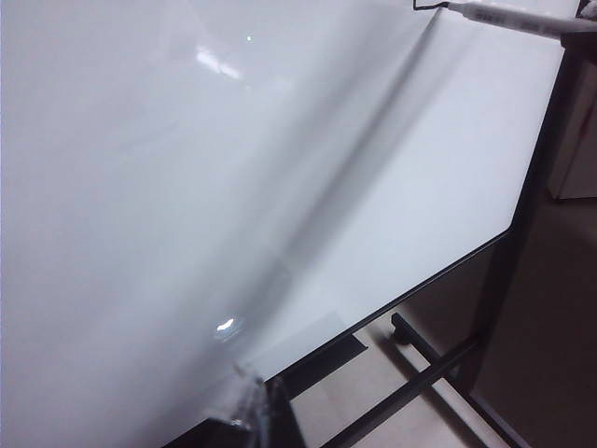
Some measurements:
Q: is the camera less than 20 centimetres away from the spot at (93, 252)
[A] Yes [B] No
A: [B] No
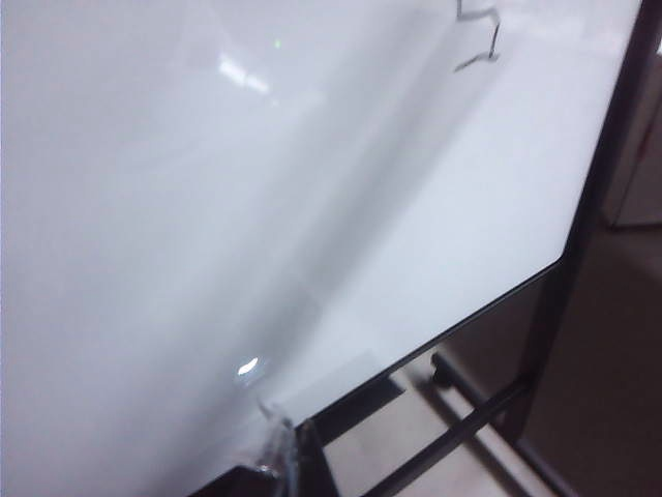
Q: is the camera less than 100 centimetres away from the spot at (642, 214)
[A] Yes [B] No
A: [B] No
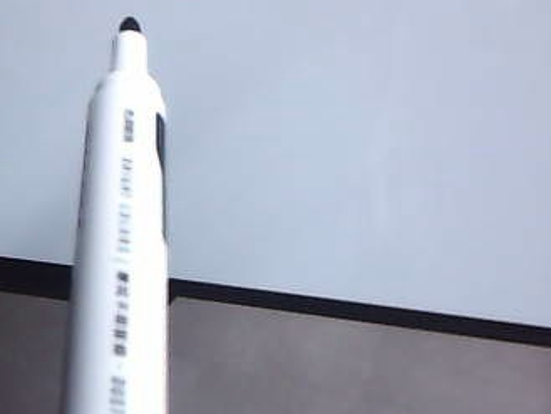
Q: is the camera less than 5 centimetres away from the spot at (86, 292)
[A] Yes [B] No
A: [B] No
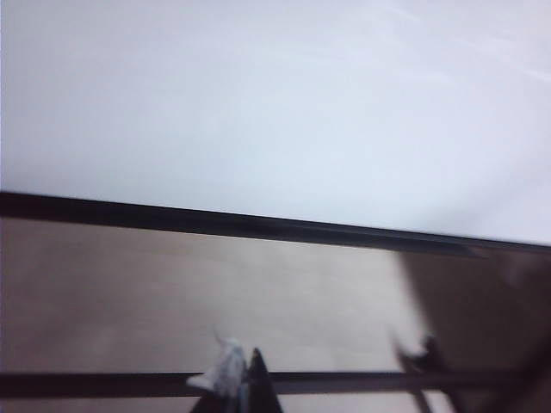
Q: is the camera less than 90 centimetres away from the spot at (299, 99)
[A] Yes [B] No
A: [A] Yes
